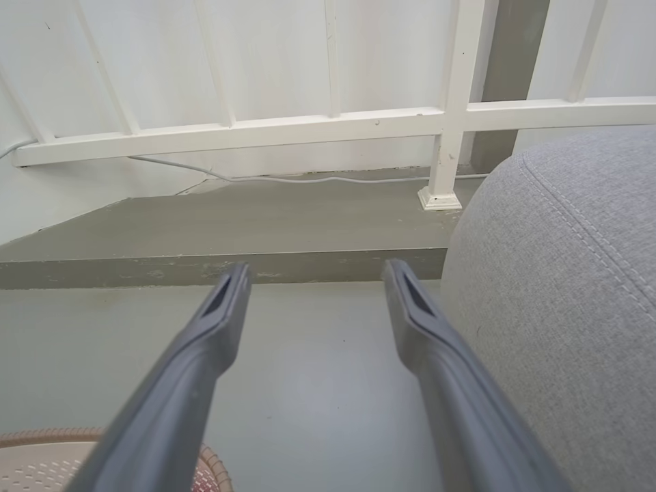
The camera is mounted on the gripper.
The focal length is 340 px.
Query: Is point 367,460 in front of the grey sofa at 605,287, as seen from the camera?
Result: No.
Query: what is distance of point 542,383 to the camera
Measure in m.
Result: 0.194m.
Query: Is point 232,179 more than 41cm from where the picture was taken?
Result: Yes.
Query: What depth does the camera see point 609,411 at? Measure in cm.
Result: 15.3cm.
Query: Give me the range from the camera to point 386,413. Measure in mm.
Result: 433mm.
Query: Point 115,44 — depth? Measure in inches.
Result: 26.0in.
